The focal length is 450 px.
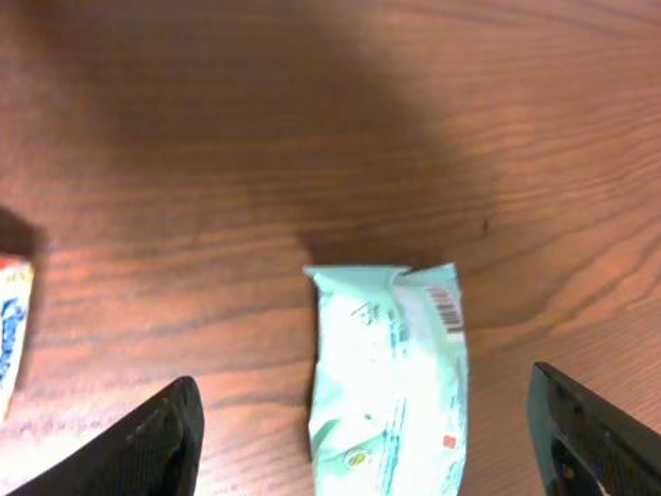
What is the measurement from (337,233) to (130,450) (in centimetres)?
15.9

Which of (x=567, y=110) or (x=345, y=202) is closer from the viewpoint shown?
(x=345, y=202)

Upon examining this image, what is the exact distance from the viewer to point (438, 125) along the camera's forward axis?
24.5 centimetres

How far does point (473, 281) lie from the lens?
0.25 metres

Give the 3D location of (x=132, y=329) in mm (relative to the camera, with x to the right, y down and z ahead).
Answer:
(-79, 33, 184)

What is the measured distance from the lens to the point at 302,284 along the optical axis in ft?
0.69

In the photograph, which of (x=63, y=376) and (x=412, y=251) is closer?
(x=63, y=376)

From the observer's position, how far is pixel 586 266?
0.29 metres

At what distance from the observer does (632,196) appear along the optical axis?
0.31 m

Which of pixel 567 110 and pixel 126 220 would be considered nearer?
pixel 126 220

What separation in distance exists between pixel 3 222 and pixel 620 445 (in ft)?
0.65

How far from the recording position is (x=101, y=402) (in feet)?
0.59

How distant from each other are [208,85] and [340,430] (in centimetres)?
16.2

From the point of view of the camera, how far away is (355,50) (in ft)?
0.75

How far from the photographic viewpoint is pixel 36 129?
6.87 inches

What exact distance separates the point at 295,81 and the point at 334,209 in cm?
6.4

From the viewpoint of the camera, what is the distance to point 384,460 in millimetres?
194

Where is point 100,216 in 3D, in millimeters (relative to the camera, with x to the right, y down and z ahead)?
(-90, -12, 181)

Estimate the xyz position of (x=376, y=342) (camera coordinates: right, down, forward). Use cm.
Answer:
(2.0, 4.1, 19.2)

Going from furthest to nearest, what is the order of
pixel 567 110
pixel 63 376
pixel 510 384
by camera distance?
pixel 567 110 → pixel 510 384 → pixel 63 376

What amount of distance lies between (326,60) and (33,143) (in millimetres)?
131

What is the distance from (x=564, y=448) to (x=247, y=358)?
0.15 m

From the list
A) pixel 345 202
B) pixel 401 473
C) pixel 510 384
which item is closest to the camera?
pixel 401 473
